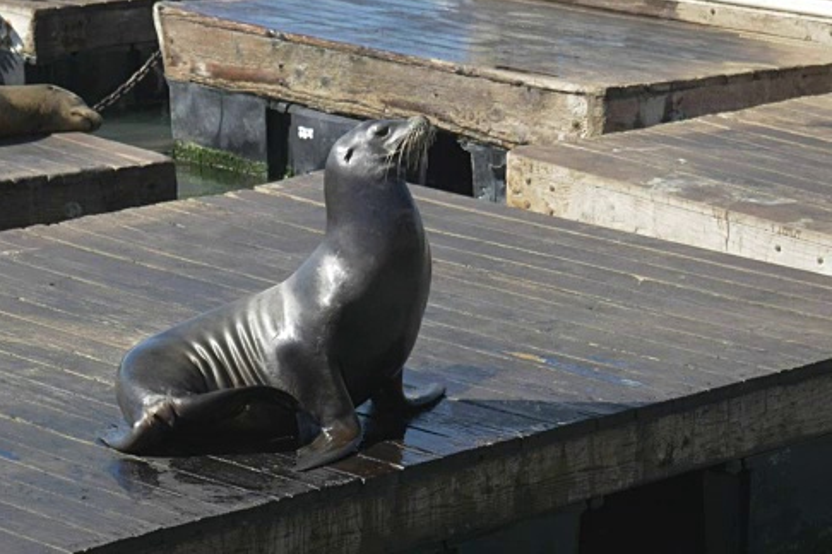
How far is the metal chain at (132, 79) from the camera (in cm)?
1875.1
